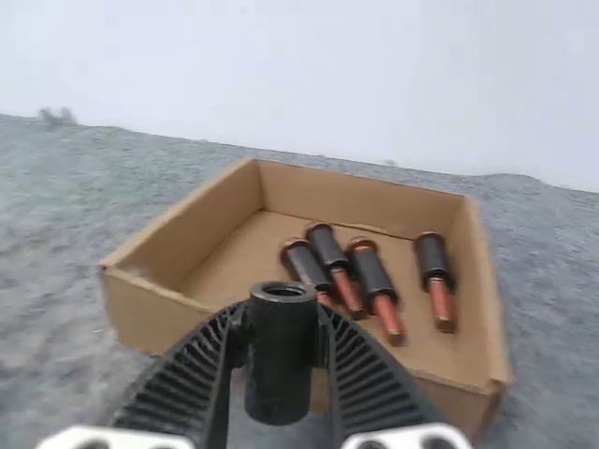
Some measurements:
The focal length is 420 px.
Which lies at the greater depth: the white wall at [309, 76] or the cardboard box at [151, 310]?
[1] the cardboard box [2] the white wall
[2]

How far is the black sleeve at [279, 351] from me, looking through this camera?
[1] 11.1 cm [2] 19.7 cm
[1]

Looking at this photo, what's the depth of pixel [316, 94]?
[1] 4.4 cm [2] 19.4 cm [3] 40.8 cm [4] 9.2 cm
[3]

Which is farther away in this picture, pixel [438, 270] or pixel [566, 82]?
[1] pixel [438, 270] [2] pixel [566, 82]
[2]

What's the depth of pixel [239, 26] in this frame?
[1] 24.0 cm [2] 39.1 cm
[2]

Based on this photo, what's the distance between the black sleeve at [279, 351] and pixel [550, 74]?
[1] 60.1 cm [2] 36.0 cm
[2]

Is pixel [279, 25] less than 17 cm away from where the picture was taken?
[1] Yes [2] No
[2]

Calculate the distance from the white wall at [309, 76] to pixel [279, 25].
[1] 9.2 cm [2] 5.1 cm
[2]

